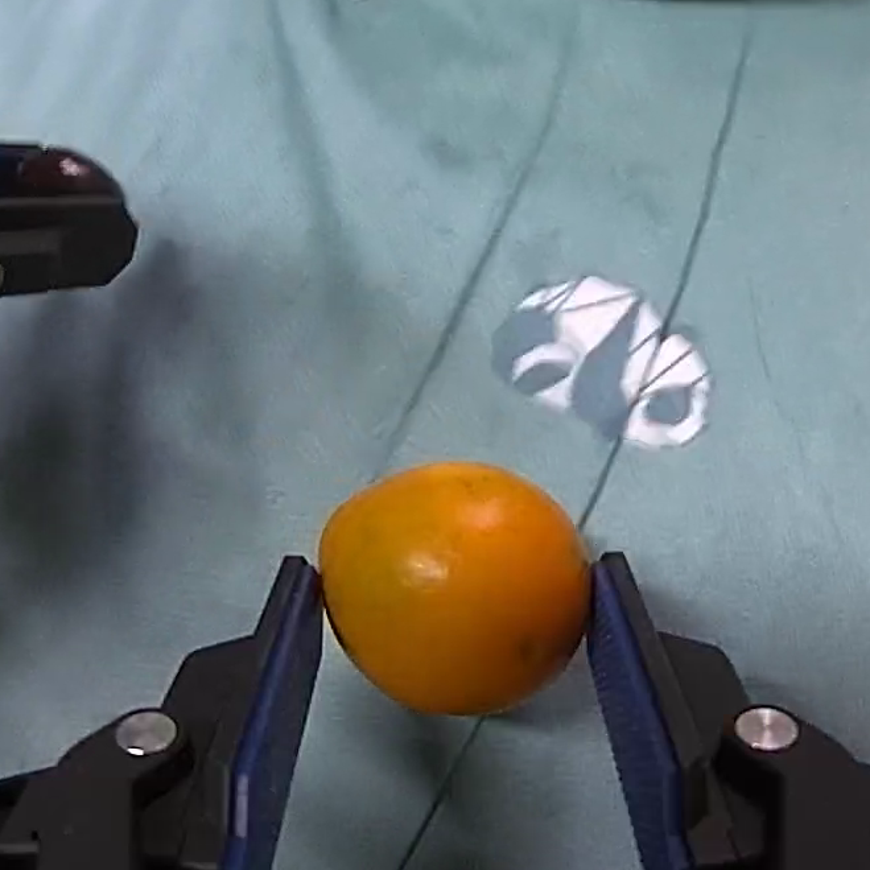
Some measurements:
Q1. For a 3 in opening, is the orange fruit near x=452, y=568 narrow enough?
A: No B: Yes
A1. B

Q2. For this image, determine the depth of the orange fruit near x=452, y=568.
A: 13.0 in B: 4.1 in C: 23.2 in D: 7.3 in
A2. B

